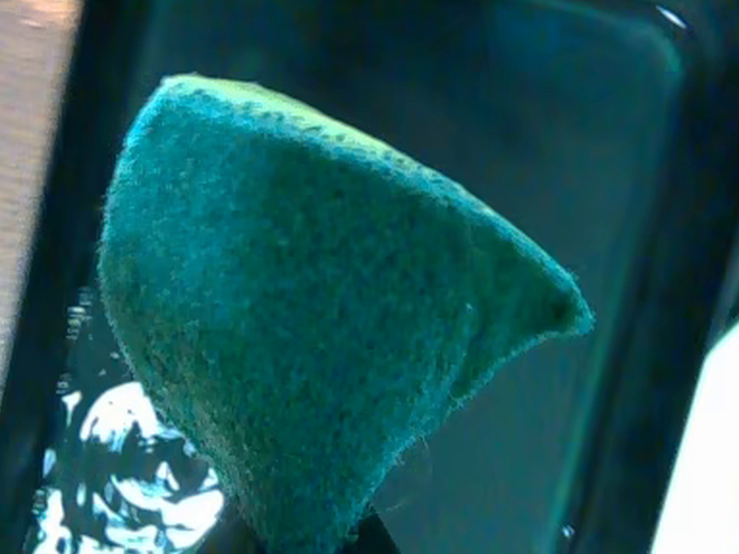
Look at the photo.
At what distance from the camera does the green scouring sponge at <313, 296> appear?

Depth: 3.0 inches.

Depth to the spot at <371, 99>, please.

About 8.1 inches from the camera.

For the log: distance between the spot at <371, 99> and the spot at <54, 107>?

Around 4.1 inches, point to point.

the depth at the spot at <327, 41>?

I'd say 8.0 inches.

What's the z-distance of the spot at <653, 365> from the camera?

Looks like 8.1 inches.

